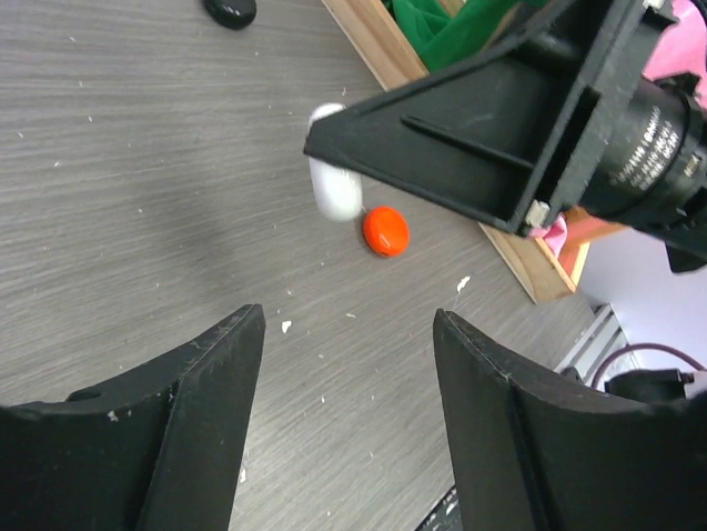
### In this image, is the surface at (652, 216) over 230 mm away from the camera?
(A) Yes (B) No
(B) No

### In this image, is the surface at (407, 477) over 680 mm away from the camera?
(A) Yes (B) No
(B) No

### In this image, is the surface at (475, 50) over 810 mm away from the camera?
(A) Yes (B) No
(B) No

